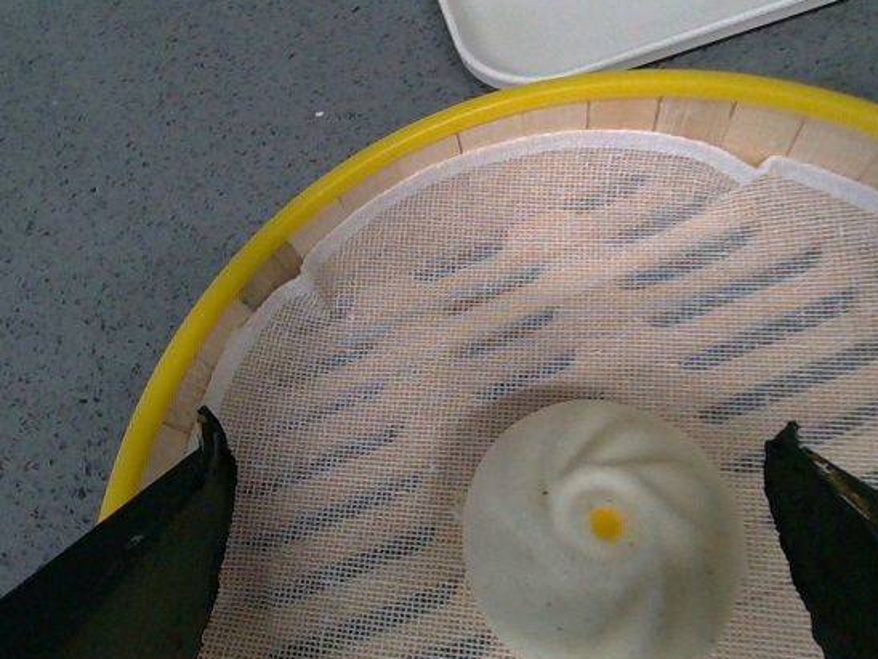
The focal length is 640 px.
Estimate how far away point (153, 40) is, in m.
0.302
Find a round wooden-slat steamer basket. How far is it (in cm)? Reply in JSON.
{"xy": [758, 119], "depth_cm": 15.5}
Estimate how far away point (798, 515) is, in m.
0.090
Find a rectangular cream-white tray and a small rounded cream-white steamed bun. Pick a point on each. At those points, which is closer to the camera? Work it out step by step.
Rectangular cream-white tray: pixel (540, 4), depth ≈ 25.8 cm
Small rounded cream-white steamed bun: pixel (604, 544), depth ≈ 11.5 cm
Compare the depths: 11.5 < 25.8
Closer: small rounded cream-white steamed bun
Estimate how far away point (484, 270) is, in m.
0.183
